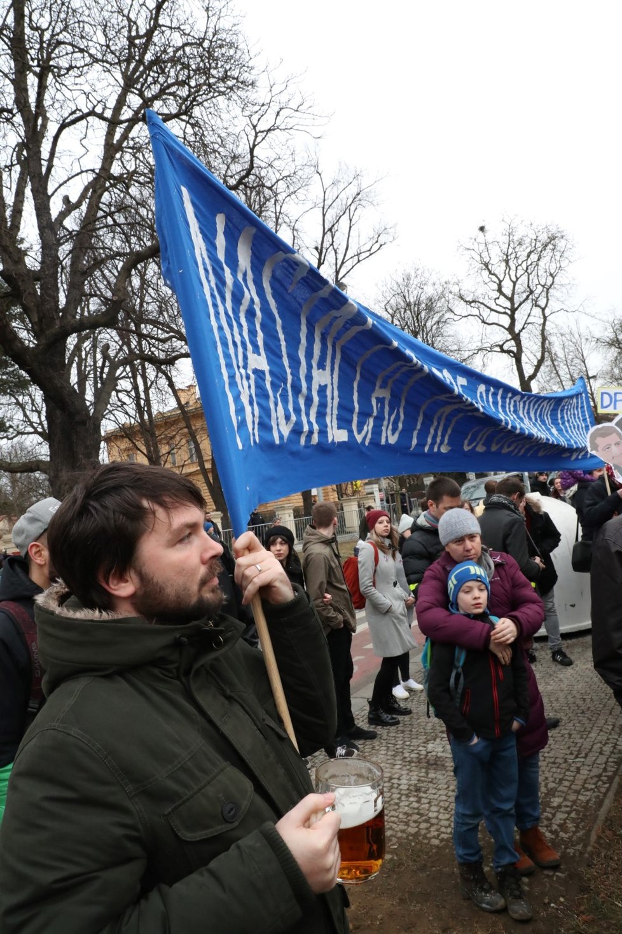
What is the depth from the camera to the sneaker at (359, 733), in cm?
529.7
